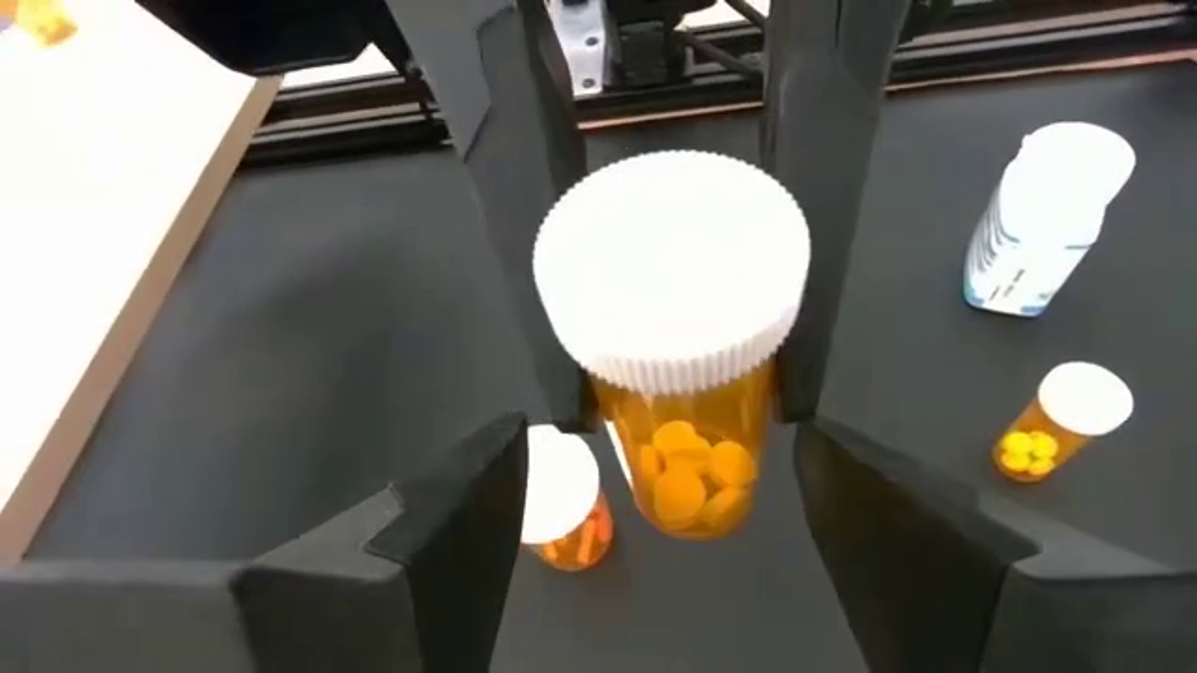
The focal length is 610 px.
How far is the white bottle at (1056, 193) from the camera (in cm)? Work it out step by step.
Actual size: about 9.1 cm
Endpoints: (994, 311), (1093, 124)
Size in the image = sqrt((1093 - 994)^2 + (311 - 124)^2) = 212 px
Depth = focal length * actual size / size in the image = 610 * 9.1 / 212 = 26.2 cm
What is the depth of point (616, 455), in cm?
30.1
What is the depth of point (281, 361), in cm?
37.2
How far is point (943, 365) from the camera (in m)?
0.30
